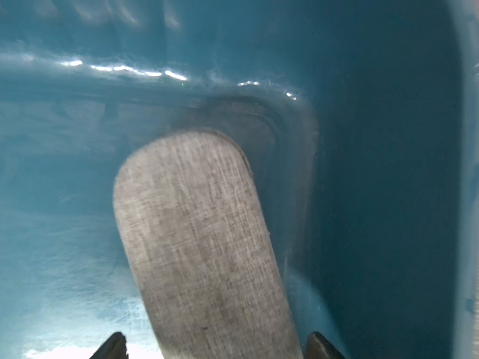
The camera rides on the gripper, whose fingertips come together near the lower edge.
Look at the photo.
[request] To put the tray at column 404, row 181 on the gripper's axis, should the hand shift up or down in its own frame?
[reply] up
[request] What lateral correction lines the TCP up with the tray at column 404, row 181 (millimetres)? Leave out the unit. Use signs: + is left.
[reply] -58
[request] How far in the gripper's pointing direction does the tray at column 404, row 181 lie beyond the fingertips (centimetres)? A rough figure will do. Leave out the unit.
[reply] 1
